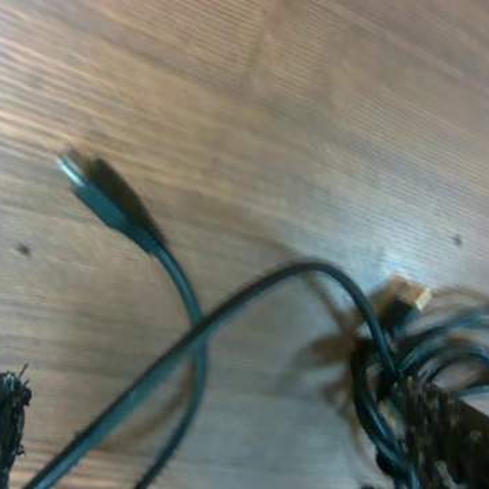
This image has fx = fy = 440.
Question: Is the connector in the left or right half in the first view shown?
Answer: left

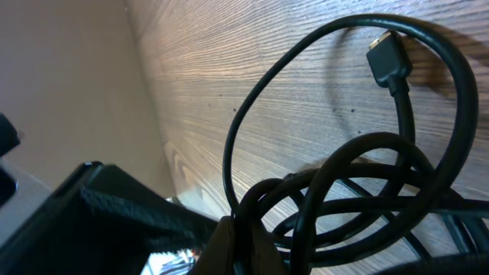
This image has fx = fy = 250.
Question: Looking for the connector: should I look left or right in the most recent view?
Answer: right

